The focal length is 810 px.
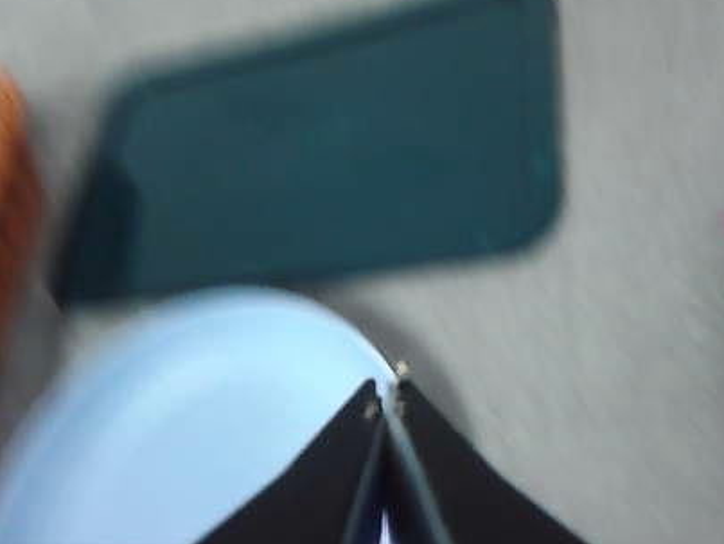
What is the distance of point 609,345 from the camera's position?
0.989ft

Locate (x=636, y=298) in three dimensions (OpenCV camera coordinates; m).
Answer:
(0.104, 0.010, 0.305)

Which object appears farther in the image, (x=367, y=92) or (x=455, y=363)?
(x=367, y=92)

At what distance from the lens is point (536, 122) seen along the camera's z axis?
1.146 ft

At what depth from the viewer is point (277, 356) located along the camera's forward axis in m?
0.351

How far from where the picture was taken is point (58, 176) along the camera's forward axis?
18.62 inches

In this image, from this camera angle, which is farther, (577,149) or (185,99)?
(185,99)

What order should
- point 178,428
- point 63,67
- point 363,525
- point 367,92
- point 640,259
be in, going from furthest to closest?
point 63,67 → point 367,92 → point 178,428 → point 640,259 → point 363,525

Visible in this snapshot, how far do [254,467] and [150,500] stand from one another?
50mm

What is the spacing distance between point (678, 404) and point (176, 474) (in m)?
0.207

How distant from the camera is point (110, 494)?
36.0 cm

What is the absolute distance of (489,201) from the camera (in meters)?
0.343

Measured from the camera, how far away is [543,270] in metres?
0.326

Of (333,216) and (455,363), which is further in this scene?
(333,216)

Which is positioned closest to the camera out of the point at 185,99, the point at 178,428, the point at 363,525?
the point at 363,525

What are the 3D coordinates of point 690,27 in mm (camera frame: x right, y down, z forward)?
(143, -106, 346)

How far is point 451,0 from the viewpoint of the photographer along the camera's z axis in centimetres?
40.2

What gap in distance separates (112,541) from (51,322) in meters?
0.127

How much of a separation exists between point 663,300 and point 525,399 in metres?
0.063

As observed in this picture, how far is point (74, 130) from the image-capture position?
0.487m

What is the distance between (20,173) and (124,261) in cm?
8.0

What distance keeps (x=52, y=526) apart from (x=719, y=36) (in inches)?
13.84

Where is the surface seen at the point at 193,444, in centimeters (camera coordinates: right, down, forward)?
(-7.3, 7.5, 35.8)
